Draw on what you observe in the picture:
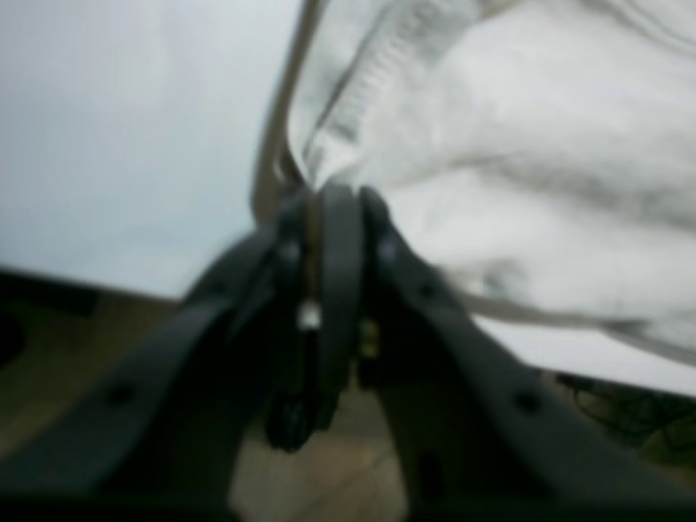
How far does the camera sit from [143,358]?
0.070m

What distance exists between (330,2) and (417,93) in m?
0.034

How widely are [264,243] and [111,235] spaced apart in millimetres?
52

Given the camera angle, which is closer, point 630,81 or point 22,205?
point 22,205

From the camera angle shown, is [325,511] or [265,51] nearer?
[265,51]

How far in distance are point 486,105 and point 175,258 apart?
100 millimetres

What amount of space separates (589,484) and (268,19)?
12.1 centimetres

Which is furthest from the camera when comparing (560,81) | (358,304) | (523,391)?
(560,81)

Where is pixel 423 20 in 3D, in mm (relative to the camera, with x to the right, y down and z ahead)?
(20, -65, 129)

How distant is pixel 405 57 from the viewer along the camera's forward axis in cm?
13.0

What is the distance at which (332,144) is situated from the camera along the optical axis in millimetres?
128

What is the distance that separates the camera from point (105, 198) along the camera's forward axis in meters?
0.122

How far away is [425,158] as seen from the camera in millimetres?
141

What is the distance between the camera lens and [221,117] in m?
0.126

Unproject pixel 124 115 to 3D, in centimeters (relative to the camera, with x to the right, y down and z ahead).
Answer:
(-5.7, -3.7, 11.8)

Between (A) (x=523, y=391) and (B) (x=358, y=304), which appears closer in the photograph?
(A) (x=523, y=391)

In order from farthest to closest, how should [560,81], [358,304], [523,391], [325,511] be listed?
[325,511] → [560,81] → [358,304] → [523,391]

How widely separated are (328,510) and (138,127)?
3.591 feet

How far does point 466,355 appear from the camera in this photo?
7.3 cm

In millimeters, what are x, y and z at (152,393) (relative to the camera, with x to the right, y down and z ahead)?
(-26, 18, 63)

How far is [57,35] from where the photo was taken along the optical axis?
0.108 m

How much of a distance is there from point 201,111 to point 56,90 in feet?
0.113

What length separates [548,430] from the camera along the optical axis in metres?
0.062
